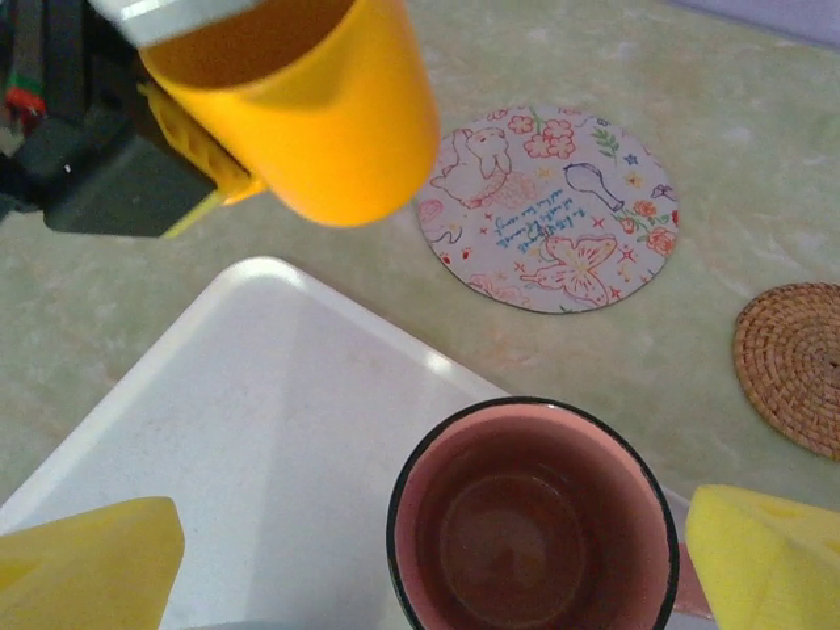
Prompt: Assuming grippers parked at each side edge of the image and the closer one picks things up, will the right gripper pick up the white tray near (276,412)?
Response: no

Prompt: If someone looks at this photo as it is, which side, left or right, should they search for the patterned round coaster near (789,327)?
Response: right

